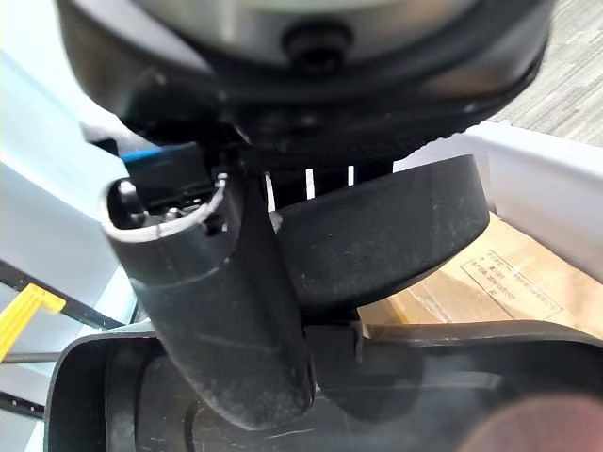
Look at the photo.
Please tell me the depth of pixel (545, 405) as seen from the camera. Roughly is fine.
141 millimeters.
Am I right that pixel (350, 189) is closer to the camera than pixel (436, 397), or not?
Yes.
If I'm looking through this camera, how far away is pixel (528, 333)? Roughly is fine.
129 millimeters.
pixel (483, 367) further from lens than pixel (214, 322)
Yes.
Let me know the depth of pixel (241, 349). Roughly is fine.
67 millimeters.
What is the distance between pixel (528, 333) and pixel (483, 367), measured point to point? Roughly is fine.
27 millimeters.
